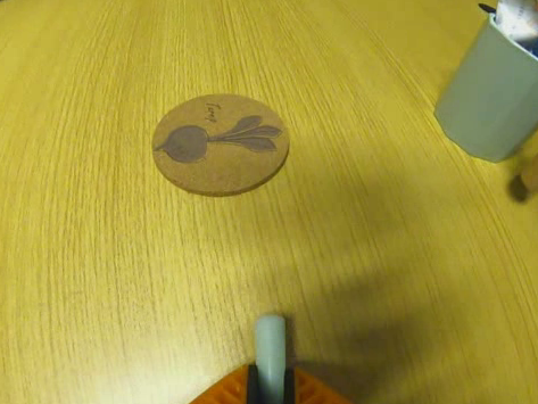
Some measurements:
camera depth of the white toothpaste tube (cm)	15
the cork coaster width (cm)	8
the cork coaster camera distance (cm)	20
depth reading for the pale toothbrush (cm)	15
the pale green cup or the round wooden table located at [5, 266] farther away	pale green cup
